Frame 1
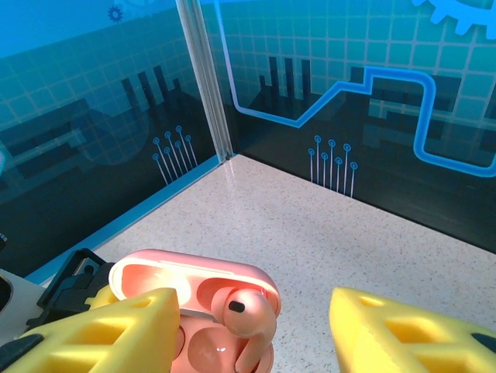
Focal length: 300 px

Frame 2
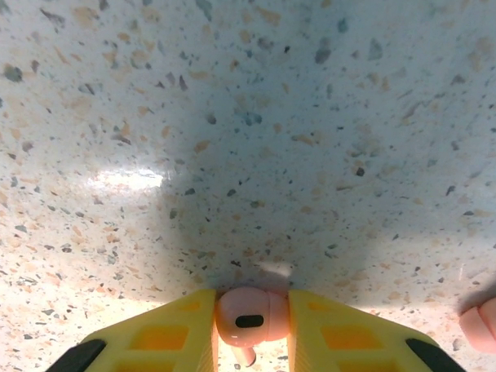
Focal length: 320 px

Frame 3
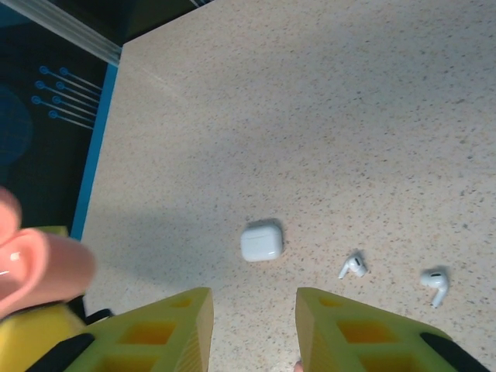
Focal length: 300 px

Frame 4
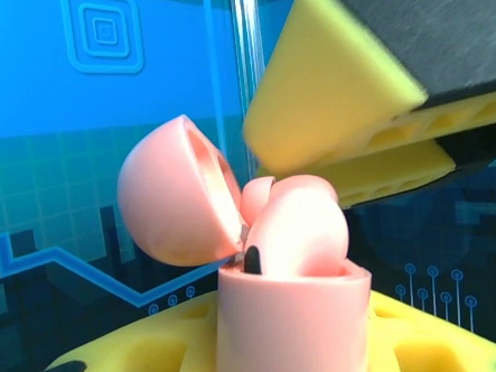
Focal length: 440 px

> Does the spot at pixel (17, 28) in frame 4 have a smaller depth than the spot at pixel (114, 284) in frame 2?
no
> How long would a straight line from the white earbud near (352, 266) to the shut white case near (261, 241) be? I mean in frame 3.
about 4.5 inches
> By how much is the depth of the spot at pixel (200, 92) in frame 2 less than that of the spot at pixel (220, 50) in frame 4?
27.8 inches
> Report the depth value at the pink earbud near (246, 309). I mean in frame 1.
about 4.0 inches
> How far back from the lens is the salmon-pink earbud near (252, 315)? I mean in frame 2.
about 3.3 inches
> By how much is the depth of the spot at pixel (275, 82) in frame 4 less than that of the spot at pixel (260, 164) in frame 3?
13.7 inches
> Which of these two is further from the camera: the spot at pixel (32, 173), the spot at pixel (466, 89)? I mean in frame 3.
the spot at pixel (32, 173)
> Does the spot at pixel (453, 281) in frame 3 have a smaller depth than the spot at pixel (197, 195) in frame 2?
no
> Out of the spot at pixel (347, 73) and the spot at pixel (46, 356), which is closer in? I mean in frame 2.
the spot at pixel (347, 73)
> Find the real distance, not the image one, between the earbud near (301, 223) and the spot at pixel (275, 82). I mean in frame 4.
about 1.6 inches
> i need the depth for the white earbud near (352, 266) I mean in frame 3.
about 12.8 inches
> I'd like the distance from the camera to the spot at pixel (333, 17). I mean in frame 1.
about 20.4 inches
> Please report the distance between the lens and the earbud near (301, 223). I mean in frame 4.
about 2.4 inches
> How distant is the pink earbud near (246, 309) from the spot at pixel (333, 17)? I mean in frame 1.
about 21.9 inches
